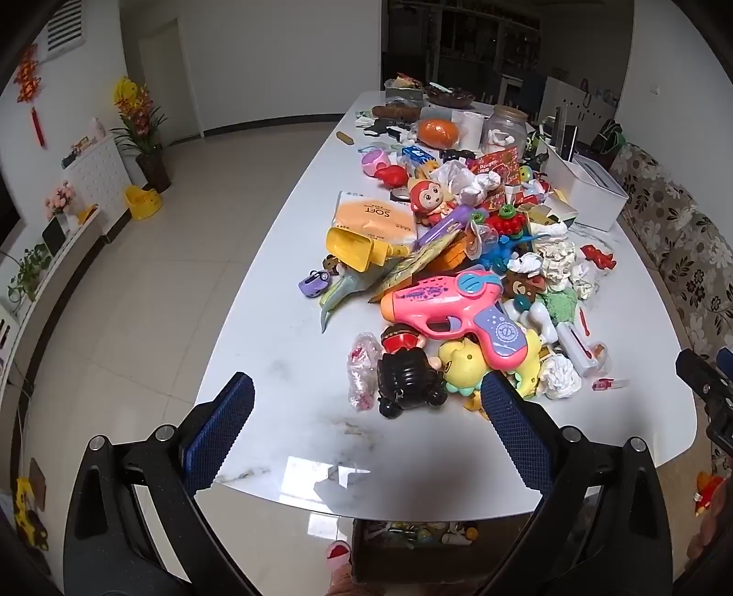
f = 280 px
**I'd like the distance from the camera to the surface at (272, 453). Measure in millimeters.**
234 mm

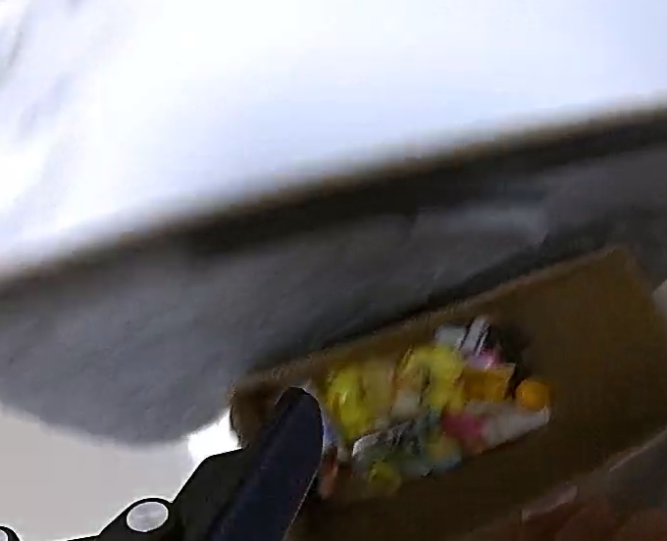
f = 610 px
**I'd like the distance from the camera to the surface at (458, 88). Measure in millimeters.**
150 mm

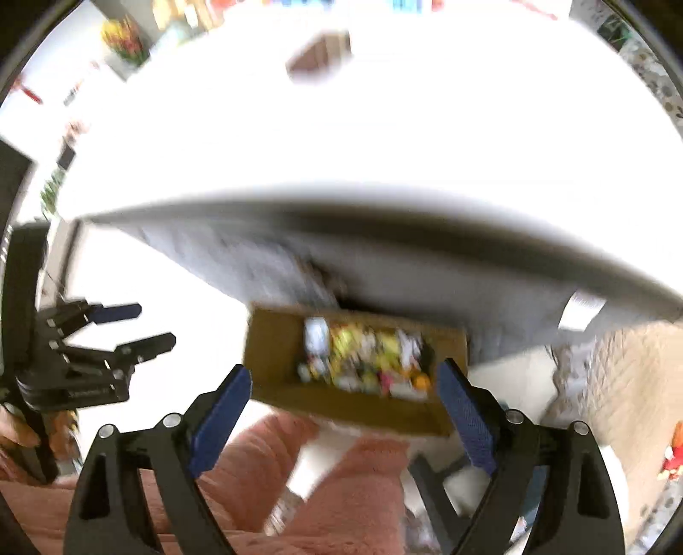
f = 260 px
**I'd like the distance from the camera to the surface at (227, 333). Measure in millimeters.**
906 mm

